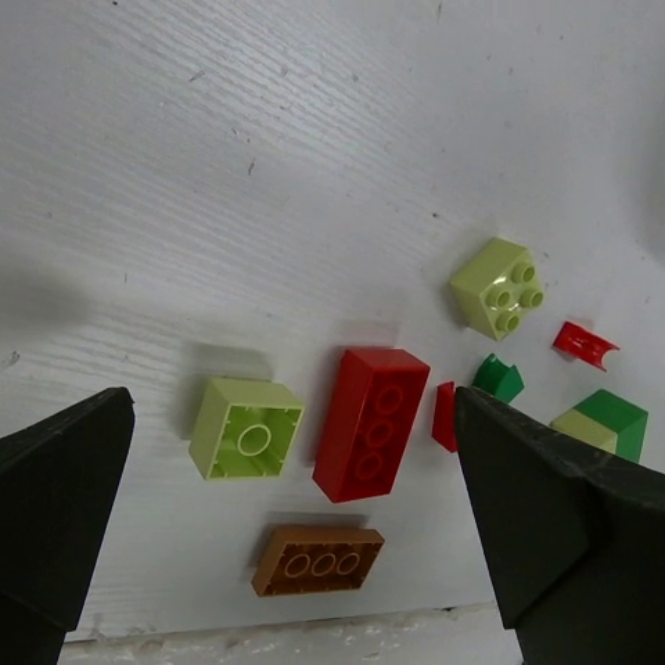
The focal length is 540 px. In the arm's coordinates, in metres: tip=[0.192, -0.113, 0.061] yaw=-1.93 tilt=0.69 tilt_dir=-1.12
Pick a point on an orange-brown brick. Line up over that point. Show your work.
Orange-brown brick: at (308, 560)
Where the gripper would land: (216, 331)
Offset right in the picture ≈ 0.033 m
Offset up in the picture ≈ -0.121 m
Picture right, in the arm's axes = (cos(yaw), sin(yaw)) = (cos(-1.93), sin(-1.93)) = (-0.352, -0.936)
Picture up, in the arm's axes = (-sin(yaw), cos(yaw)) = (0.936, -0.352)
Move = offset right × picture right + offset up × picture up = 0.033 × (-0.352, -0.936) + (-0.121) × (0.936, -0.352) = (-0.125, 0.012) m
Target = tip + move = (0.192, -0.113) + (-0.125, 0.012) = (0.067, -0.101) m
Length of the move = √((-0.125)² + 0.012²) = 0.126 m
Already lined up (within 0.02 m)? 0.126 ≥ 0.02, so no
